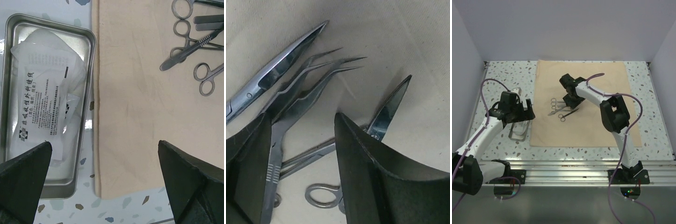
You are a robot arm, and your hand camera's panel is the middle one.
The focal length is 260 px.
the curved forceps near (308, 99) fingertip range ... 1.4 cm
